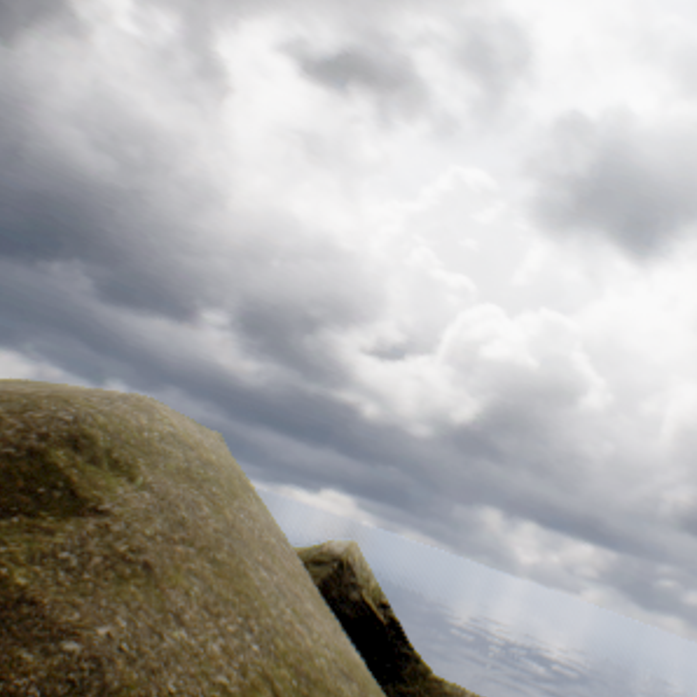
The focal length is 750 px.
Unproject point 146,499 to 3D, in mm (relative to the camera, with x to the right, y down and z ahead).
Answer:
(-1932, 1424, 8512)

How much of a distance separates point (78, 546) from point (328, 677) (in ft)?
9.65

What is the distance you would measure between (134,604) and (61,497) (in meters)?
1.47

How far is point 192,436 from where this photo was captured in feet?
36.4

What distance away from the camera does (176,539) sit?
8.31m

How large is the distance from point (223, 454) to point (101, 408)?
8.59 ft

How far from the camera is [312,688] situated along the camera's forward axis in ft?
26.4

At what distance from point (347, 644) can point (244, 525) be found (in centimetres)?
232

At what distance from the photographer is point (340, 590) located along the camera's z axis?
29.8 m

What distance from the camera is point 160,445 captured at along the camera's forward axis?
32.6 ft

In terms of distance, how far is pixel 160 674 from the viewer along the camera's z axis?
674 cm

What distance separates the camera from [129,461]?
894 cm

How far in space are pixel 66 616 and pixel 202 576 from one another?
1564 mm

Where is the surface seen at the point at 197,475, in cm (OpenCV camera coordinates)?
(-169, 143, 997)

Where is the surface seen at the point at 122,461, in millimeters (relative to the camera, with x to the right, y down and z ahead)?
(-2280, 1096, 8903)

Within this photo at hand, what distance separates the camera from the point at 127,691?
6.41 m

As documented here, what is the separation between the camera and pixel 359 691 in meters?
9.13

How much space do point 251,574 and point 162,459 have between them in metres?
1.79
